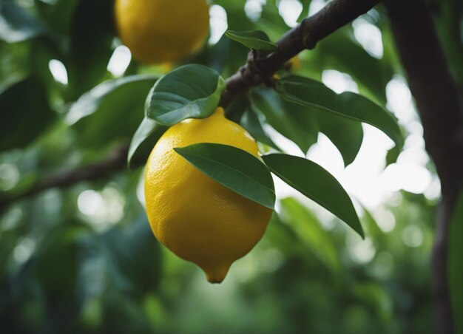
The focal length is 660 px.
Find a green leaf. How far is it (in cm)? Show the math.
Pixel: (340, 103)
Opposite edges: (278, 81), (399, 128)
Apparent size = √((399 - 278)² + (128 - 81)²) = 130 px
True size ≈ 7.3 cm
Depth = focal length × true size / apparent size = 660 × 7.3 / 130 = 37.1 cm
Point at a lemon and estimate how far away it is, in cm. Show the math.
Pixel: (202, 199)
Opposite edges: (183, 121), (221, 281)
Apparent size = √((221 - 183)² + (281 - 121)²) = 164 px
True size ≈ 8.6 cm
Depth = focal length × true size / apparent size = 660 × 8.6 / 164 = 34.6 cm
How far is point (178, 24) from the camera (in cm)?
47.2
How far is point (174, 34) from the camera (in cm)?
47.8
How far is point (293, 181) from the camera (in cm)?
34.8
